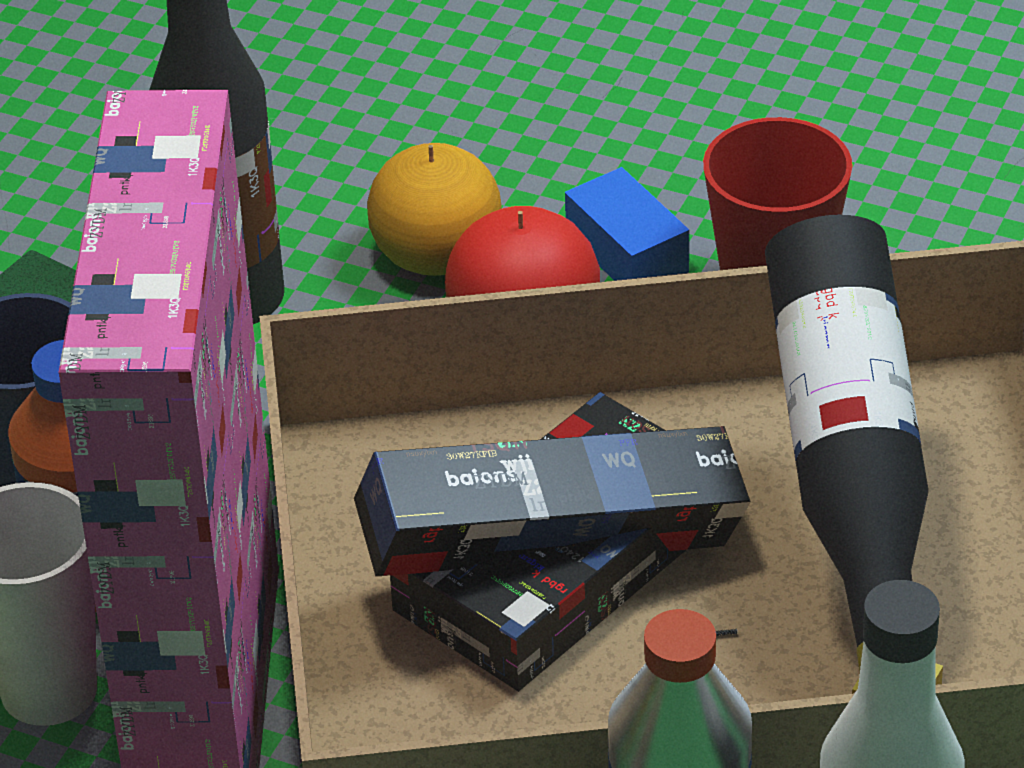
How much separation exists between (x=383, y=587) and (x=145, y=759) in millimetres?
203

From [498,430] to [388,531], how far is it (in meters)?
0.174

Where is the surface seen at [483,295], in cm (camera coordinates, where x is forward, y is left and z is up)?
(180.1, 1.4, 4.5)

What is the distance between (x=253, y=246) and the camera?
186.9 centimetres

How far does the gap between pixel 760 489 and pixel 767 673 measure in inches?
4.95

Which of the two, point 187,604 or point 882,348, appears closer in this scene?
point 187,604

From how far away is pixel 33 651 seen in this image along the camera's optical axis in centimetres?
165.3

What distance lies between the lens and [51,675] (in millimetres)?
1669

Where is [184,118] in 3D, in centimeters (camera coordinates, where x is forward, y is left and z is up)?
(154.8, 14.3, 11.6)

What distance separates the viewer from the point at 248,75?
1.813 m

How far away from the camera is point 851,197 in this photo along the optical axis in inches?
77.40

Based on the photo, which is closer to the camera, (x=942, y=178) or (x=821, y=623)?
(x=821, y=623)

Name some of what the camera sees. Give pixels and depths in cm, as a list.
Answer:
- cup [45, 606]: 163.2 cm

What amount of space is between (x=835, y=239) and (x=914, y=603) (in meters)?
0.328

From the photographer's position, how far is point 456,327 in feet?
5.935

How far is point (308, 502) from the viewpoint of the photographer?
1.798m

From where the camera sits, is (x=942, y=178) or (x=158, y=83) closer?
(x=158, y=83)

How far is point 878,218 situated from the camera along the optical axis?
1.952 meters
